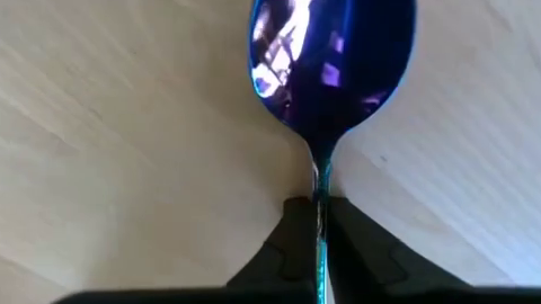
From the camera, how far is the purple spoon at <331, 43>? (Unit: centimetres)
8.1 cm.
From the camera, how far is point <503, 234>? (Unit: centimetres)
11.2 cm.
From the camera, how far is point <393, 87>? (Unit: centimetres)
8.7 cm.
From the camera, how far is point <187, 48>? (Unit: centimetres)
8.5 cm.
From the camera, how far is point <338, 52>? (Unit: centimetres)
8.2 cm.
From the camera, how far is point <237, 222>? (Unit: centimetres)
10.5 cm.
